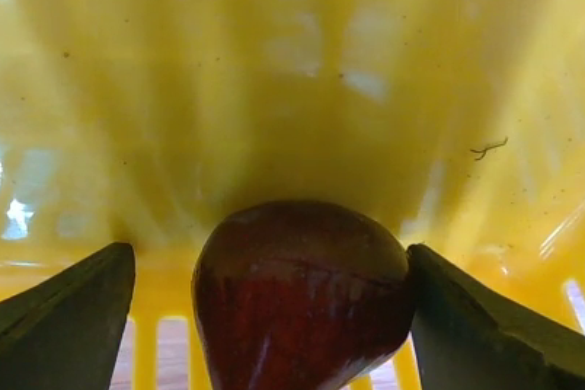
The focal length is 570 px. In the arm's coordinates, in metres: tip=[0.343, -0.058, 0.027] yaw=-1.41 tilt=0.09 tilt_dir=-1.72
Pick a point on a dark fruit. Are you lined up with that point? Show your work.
Dark fruit: at (296, 320)
Spot straight below the gripper: (265, 243)
Error right in the image ~ 0.005 m
Error up in the image ~ 0.024 m, ignoring height (the point only appears below the landing spot because of the viewpoint)
Image right, in the arm's axes = (cos(yaw), sin(yaw)) = (cos(-1.41), sin(-1.41)) = (0.160, -0.987)
Image up, in the arm's axes = (-sin(yaw), cos(yaw)) = (0.987, 0.160)
Move = error right * image right + error up * image up = 0.005 * (0.160, -0.987) + 0.024 * (0.987, 0.160) = (0.024, -0.001) m
New position = tip + move = (0.343, -0.058) + (0.024, -0.001) = (0.367, -0.059) m
Distance to move = sqrt(0.024**2 + (-0.001)**2) = 0.024 m
Lined up (within 0.02 m)? 0.024 >= 0.02, so no
